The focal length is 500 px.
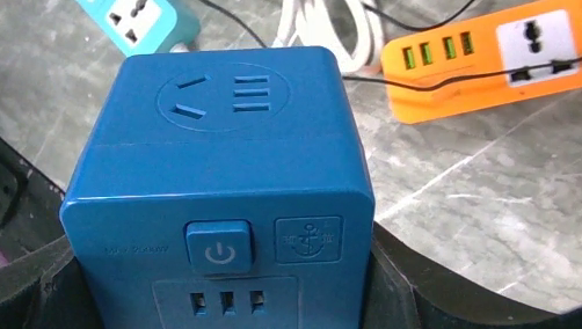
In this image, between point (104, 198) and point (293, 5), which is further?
point (293, 5)

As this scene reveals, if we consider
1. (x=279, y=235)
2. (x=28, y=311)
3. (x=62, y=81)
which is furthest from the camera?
(x=62, y=81)

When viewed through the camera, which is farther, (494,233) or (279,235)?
(494,233)

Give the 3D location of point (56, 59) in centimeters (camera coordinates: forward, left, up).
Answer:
(39.8, 19.3, 8.6)

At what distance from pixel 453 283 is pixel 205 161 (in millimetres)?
50

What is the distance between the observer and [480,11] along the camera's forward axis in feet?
0.993

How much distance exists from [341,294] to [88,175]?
2.28 inches

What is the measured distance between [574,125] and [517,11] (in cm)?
7.6

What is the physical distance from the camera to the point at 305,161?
99mm

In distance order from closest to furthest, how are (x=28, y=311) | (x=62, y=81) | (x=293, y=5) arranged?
(x=28, y=311) < (x=293, y=5) < (x=62, y=81)

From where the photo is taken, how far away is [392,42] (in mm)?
288

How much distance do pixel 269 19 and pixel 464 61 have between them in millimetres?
133

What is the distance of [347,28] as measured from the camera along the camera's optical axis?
326 millimetres

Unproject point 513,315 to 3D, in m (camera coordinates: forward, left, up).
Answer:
(0.068, -0.029, -0.020)

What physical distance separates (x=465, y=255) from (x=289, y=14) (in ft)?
0.594

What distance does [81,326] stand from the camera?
102mm

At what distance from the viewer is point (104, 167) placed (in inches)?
3.84

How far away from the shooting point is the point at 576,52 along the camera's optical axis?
0.263 metres

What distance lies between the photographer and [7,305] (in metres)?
0.072

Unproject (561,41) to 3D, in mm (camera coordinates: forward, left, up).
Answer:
(265, -139, 64)

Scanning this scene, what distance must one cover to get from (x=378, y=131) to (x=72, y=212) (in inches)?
10.02

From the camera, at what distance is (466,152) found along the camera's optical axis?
1.021 ft

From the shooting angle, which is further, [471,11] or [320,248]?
[471,11]
